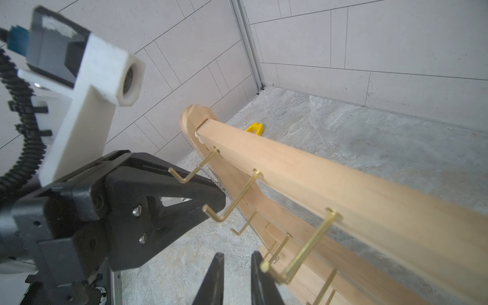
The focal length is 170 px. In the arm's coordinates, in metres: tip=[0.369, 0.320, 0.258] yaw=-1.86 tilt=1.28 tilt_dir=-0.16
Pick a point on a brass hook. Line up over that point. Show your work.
Brass hook: at (183, 180)
Going straight down, the gripper lands: below the picture
Offset right in the picture ≈ -0.032 m
Offset up in the picture ≈ 0.045 m
Picture right, in the arm's axes = (cos(yaw), sin(yaw)) = (cos(-1.86), sin(-1.86)) = (-0.285, -0.958)
Picture up, in the arm's axes = (-sin(yaw), cos(yaw)) = (0.958, -0.285)
Move = offset right × picture right + offset up × picture up = -0.032 × (-0.285, -0.958) + 0.045 × (0.958, -0.285) = (0.052, 0.018) m
Goal = tip + move = (0.369, 0.320) + (0.052, 0.018) = (0.421, 0.338) m
Distance to move = √(0.052² + 0.018²) = 0.055 m
Lined up before moving (within 0.02 m)? 0.055 ≥ 0.02, so no
